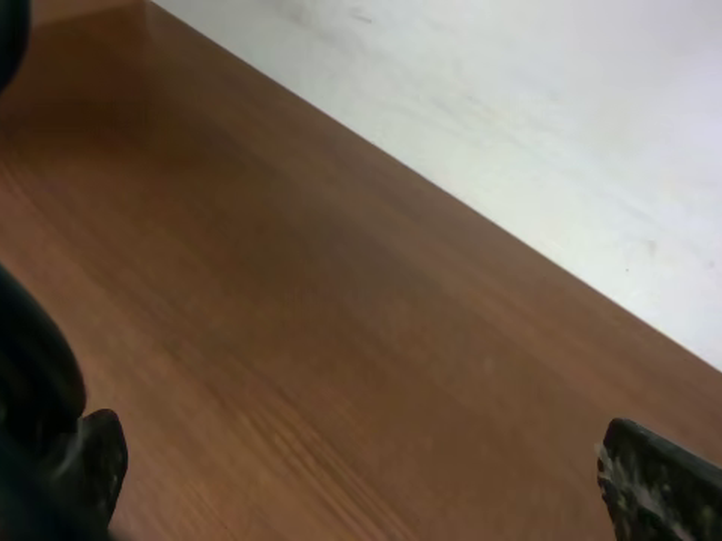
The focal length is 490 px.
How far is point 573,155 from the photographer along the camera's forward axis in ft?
1.806

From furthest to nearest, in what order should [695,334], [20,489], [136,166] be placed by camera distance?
1. [136,166]
2. [695,334]
3. [20,489]

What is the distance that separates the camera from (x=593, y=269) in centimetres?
61.1

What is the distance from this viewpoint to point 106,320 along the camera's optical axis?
502 mm

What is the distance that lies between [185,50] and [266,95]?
0.621ft

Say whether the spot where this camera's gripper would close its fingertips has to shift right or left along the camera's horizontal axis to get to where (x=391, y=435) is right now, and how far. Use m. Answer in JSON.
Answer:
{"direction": "right", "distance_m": 0.029}

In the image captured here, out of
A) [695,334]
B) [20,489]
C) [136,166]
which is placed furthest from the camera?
[136,166]

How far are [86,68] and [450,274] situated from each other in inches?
26.07

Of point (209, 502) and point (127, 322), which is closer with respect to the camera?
point (209, 502)

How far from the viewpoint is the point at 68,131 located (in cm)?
67.9

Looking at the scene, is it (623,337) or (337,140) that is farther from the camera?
(337,140)

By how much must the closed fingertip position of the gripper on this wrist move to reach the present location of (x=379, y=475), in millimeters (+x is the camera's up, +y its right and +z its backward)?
(-152, 16, -347)

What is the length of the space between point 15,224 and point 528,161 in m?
0.609

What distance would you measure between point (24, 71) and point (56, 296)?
0.458 m

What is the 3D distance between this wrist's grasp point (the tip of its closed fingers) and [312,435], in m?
0.385

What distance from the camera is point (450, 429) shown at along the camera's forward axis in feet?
1.574

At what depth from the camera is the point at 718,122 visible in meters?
0.442

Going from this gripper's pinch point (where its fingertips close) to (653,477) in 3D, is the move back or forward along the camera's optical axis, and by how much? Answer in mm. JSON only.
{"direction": "back", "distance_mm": 18}

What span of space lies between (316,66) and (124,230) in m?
0.379

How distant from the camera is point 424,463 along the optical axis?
455mm

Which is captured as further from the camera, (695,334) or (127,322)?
(695,334)

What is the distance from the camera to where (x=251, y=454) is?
0.439 m

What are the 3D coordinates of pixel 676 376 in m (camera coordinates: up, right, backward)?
(-0.123, 0.365, -0.556)

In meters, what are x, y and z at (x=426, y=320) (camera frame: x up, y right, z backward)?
(-0.057, 0.075, -0.558)

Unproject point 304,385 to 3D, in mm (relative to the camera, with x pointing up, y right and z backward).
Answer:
(-114, -56, -488)

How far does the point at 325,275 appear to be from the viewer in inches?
22.82

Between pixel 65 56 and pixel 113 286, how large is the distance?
497 millimetres
